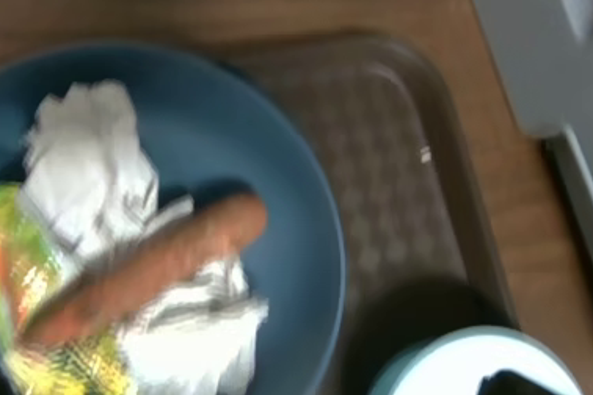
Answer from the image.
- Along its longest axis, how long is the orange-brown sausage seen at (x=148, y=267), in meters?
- About 0.125 meters.
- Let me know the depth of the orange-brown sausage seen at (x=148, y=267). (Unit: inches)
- About 9.1 inches.
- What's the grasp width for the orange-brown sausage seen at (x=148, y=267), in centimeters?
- About 2.1 centimeters.
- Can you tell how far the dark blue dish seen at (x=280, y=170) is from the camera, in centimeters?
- About 24.6 centimeters.
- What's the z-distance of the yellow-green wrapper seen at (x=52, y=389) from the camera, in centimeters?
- About 22.5 centimeters.
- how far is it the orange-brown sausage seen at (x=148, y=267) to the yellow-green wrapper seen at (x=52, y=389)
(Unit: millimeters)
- About 68 millimeters.
